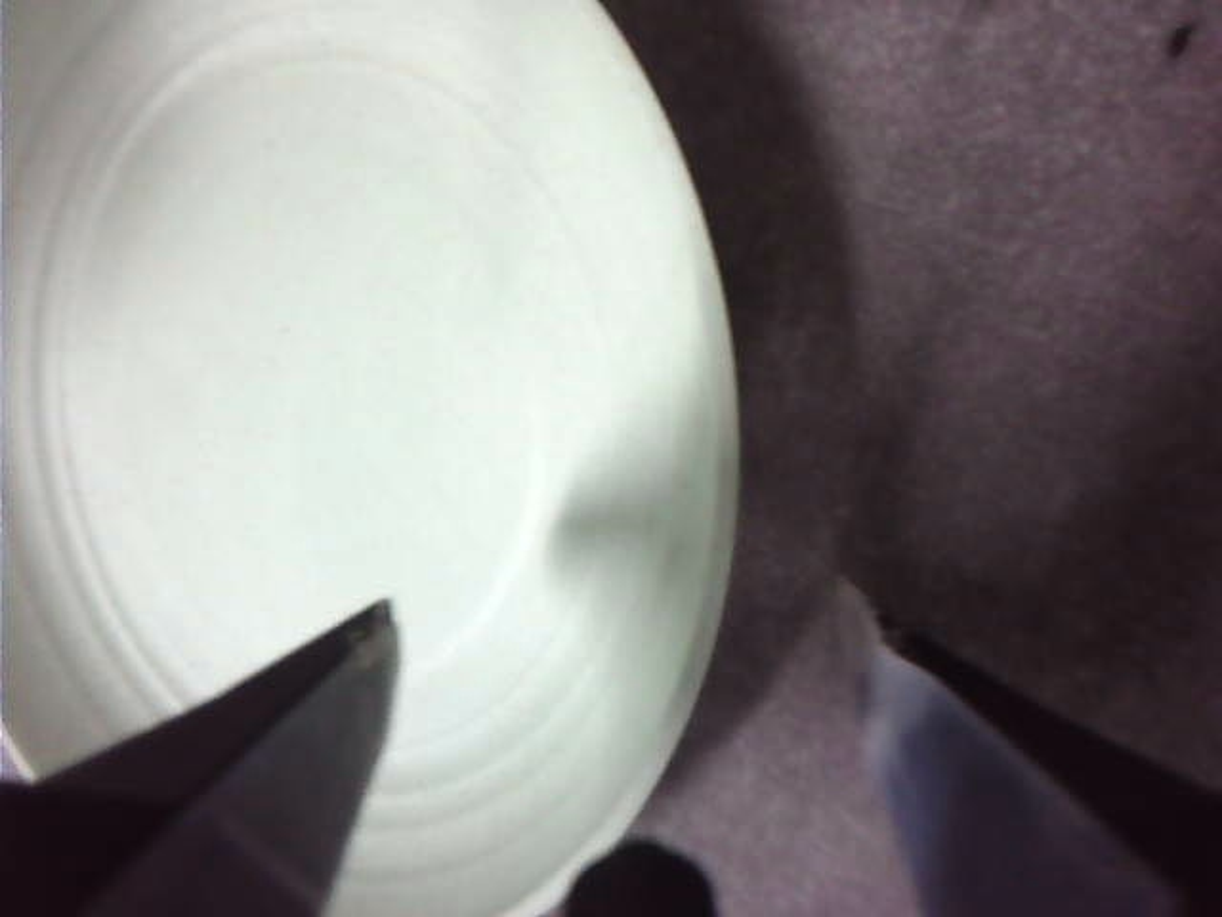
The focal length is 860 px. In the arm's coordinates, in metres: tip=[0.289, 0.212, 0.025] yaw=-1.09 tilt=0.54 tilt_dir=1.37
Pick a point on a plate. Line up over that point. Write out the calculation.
Plate: pixel (367, 316)
Going straight down, the gripper lands at: (633, 618)
Error right in the picture ~ -0.056 m
Error up in the picture ~ 0.050 m
Picture right, in the arm's axes = (cos(yaw), sin(yaw)) = (cos(-1.09), sin(-1.09)) = (0.462, -0.887)
Picture up, in the arm's axes = (-sin(yaw), cos(yaw)) = (0.887, 0.462)
Move = error right * picture right + error up * picture up = -0.056 * (0.462, -0.887) + 0.050 * (0.887, 0.462) = (0.018, 0.073) m
Target = tip + move = (0.289, 0.212) + (0.018, 0.073) = (0.307, 0.285) m
Length of the move = sqrt(0.018**2 + 0.073**2) = 0.075 m
Already lined up (within 0.02 m)? 0.075 >= 0.02, so no
